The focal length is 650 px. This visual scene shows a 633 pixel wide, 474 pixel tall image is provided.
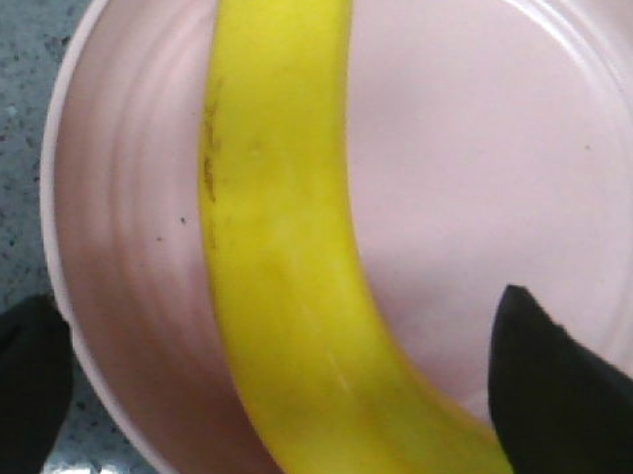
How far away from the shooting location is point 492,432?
14.7 cm

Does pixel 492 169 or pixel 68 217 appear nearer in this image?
pixel 68 217

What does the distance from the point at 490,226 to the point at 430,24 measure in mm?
67

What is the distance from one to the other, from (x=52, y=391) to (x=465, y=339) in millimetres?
130

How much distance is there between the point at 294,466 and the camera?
14.4 centimetres

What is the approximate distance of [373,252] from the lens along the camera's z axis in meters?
0.194

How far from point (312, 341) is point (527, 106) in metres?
0.116

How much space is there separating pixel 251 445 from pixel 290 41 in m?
0.103

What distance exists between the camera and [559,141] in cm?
20.9

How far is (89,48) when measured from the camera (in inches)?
6.39

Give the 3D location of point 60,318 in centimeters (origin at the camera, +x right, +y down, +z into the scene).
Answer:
(-3.8, 1.2, 9.7)

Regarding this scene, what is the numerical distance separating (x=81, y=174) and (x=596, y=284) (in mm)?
154

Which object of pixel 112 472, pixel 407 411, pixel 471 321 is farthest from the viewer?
pixel 471 321

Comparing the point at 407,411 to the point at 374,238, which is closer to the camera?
the point at 407,411

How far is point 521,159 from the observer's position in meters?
0.206

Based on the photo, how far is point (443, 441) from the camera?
0.141 m

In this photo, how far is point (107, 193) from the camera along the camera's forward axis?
164 mm

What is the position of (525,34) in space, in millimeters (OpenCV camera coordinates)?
(67, -65, 210)

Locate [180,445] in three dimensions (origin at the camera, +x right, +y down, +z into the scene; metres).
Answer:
(-0.033, 0.050, 0.158)

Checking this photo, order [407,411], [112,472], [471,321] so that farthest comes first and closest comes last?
1. [471,321]
2. [112,472]
3. [407,411]

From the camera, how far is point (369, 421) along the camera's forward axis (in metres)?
0.139

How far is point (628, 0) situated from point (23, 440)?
0.207m
